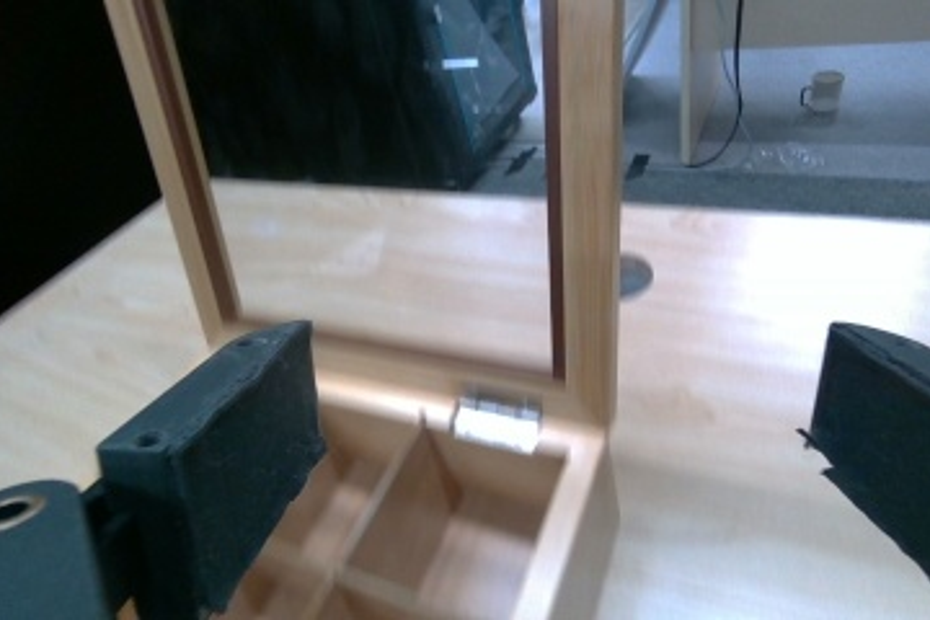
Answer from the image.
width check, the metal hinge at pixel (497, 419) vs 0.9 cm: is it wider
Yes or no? yes
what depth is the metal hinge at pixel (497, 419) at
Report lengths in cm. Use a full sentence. The metal hinge at pixel (497, 419) lies at roughly 23.6 cm from the camera.
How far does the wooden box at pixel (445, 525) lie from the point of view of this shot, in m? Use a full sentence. In camera coordinates, the wooden box at pixel (445, 525) has a depth of 0.280 m.
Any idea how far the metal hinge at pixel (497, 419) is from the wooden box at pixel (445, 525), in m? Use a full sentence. As the crow flies, the metal hinge at pixel (497, 419) to the wooden box at pixel (445, 525) is 0.081 m.
